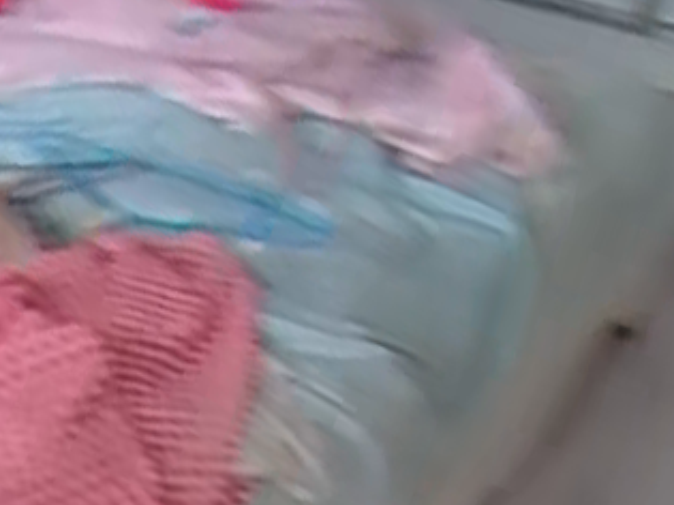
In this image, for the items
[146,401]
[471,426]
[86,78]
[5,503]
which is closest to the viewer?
[5,503]

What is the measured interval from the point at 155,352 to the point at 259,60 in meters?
0.563

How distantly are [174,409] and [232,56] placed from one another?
0.638 meters

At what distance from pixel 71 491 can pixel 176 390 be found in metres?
0.147

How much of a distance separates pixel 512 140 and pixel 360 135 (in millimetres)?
174

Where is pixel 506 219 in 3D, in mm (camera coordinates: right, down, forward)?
(178, -35, 1470)

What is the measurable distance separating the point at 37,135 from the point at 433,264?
0.494 meters

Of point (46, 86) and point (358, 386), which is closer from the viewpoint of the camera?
point (358, 386)

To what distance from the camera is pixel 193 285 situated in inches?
51.58

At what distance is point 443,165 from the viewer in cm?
151.9

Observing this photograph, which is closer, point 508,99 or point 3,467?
point 3,467

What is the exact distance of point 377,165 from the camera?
1.558 metres

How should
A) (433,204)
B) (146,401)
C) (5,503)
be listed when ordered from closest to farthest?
(5,503) < (146,401) < (433,204)

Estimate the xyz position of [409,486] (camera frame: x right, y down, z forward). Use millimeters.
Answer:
(69, 222, 1319)

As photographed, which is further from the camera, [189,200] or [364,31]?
[364,31]

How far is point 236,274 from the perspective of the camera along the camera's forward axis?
136.1 centimetres

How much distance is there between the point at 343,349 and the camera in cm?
128.6

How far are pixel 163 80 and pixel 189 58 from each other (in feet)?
0.179

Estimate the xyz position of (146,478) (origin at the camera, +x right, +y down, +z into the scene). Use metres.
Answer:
(-0.149, 0.177, 1.097)

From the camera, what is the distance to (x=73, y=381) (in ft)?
3.704

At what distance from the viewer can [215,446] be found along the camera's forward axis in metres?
1.140

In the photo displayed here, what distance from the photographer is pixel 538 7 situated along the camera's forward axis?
2.589 meters

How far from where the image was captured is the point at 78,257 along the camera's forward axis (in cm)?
129.9
